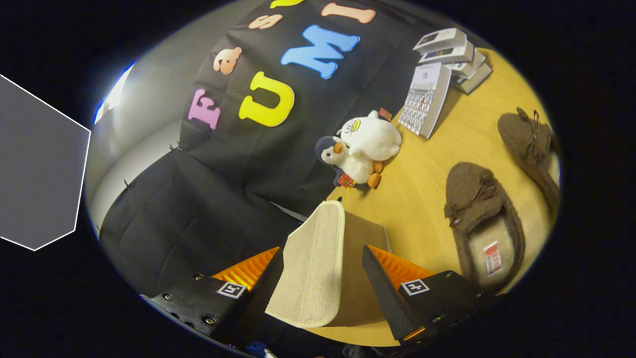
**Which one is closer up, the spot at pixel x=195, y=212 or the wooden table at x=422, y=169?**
wooden table at x=422, y=169

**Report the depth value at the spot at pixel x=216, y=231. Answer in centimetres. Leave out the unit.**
81.4

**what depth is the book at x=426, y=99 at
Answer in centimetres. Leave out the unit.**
29.4

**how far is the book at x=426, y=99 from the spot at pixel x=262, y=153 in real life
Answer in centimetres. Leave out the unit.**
92.6

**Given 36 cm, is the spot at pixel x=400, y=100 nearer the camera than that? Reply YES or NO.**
NO

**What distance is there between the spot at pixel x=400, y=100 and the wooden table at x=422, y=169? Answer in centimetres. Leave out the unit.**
53.6

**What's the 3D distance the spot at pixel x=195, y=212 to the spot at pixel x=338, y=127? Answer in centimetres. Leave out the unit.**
105.6

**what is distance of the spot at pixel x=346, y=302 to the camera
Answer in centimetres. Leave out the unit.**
15.4

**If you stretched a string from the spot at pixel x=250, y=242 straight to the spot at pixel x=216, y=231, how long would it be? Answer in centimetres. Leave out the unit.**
23.5

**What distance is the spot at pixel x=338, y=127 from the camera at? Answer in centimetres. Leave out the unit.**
78.9

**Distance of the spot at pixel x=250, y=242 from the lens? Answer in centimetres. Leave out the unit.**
87.4

